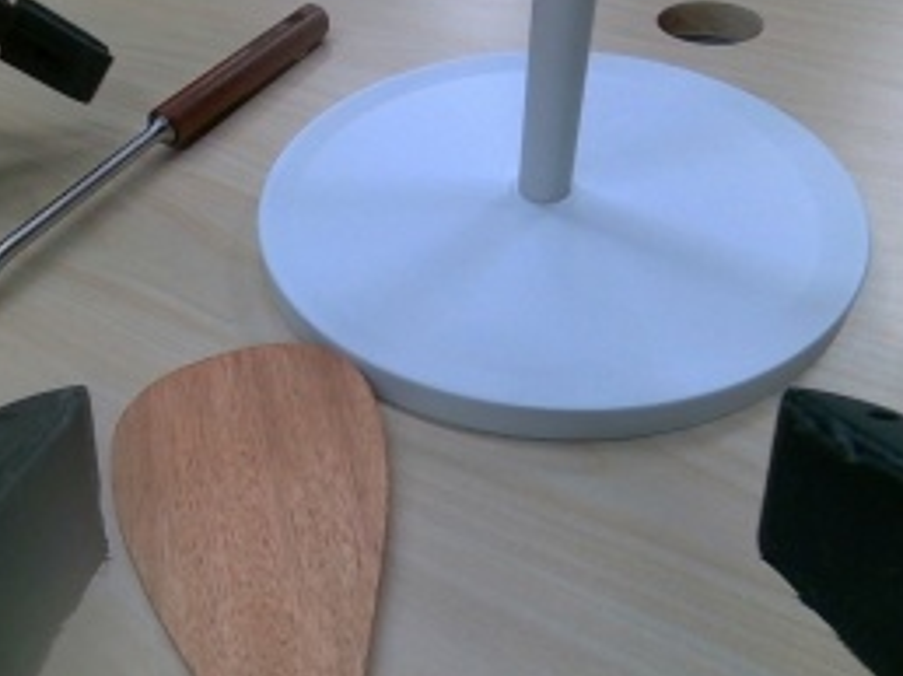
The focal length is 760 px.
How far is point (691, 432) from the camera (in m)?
0.206
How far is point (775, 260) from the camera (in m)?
0.233
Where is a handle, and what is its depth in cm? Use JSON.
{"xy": [257, 64], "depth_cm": 34.9}
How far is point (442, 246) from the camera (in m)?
0.254
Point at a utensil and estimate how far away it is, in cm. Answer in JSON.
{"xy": [246, 446], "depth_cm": 20.9}
